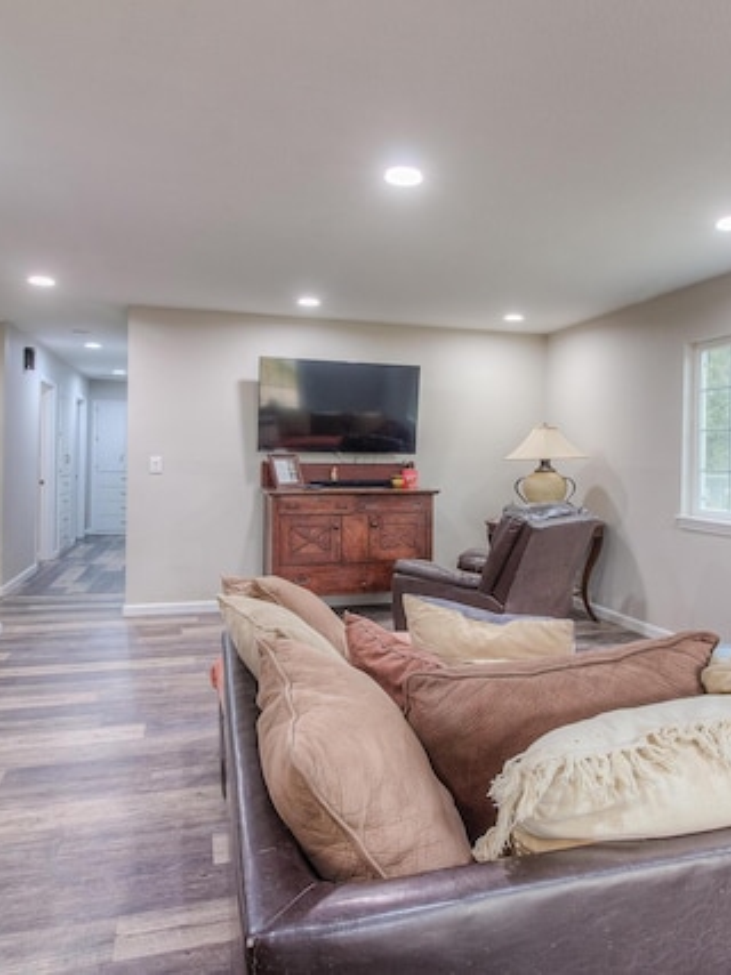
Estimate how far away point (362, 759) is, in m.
0.876
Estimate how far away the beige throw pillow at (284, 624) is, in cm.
151.2
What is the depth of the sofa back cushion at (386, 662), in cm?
136.8
